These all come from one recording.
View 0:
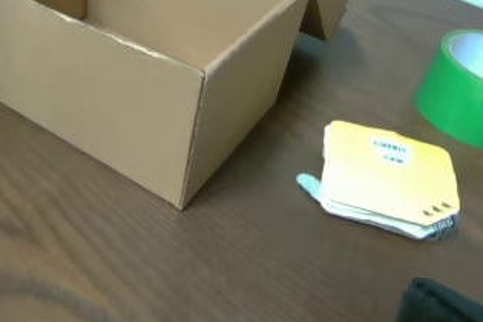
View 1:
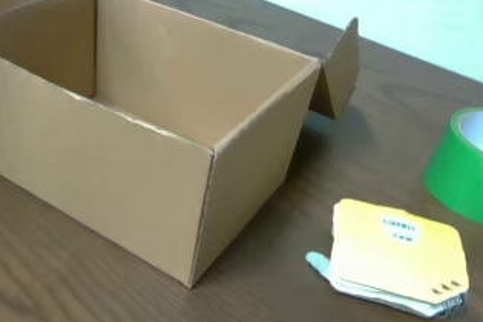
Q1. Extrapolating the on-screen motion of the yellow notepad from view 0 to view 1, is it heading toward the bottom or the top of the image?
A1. the bottom

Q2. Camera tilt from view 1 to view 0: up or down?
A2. down

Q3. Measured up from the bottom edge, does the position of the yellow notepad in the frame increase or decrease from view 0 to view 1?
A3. decrease

